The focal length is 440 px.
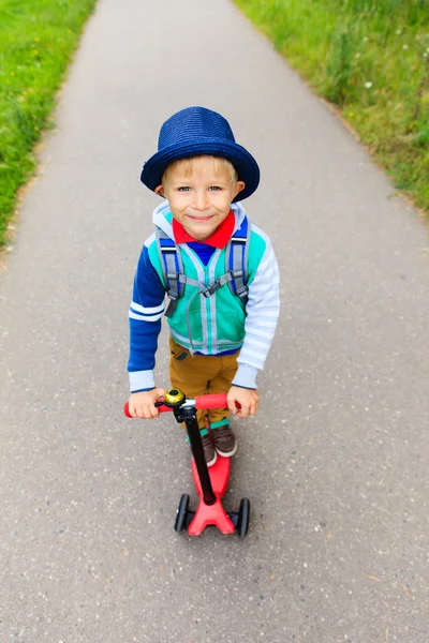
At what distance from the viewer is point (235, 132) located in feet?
16.1

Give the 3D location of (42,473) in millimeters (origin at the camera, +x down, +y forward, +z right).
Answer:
(760, 2201, -862)

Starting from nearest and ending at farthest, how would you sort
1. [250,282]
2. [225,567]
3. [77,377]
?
[250,282]
[225,567]
[77,377]

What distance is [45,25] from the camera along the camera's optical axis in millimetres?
7613

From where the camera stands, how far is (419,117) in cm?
405

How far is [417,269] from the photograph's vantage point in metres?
3.19

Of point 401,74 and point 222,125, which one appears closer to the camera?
point 222,125

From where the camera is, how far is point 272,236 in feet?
11.7

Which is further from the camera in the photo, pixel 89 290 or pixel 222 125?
pixel 89 290

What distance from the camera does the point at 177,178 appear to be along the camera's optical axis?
1245 mm

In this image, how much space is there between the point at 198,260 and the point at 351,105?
4.52 m

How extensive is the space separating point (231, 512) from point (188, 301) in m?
1.03

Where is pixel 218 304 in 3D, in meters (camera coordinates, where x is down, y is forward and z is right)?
(-0.06, 1.60, 0.01)

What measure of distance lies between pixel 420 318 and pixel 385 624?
1.79 meters

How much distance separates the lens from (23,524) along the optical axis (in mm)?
2025

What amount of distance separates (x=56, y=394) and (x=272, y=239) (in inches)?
78.8

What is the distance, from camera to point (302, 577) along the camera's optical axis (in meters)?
1.84

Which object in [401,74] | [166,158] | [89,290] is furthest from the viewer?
[401,74]

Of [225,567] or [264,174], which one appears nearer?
[225,567]

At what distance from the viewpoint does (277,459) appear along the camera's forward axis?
2238mm

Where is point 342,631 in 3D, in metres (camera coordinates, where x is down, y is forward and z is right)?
(1.21, 1.71, 0.50)

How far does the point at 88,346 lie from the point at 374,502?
72.7 inches

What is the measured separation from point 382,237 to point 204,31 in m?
6.77
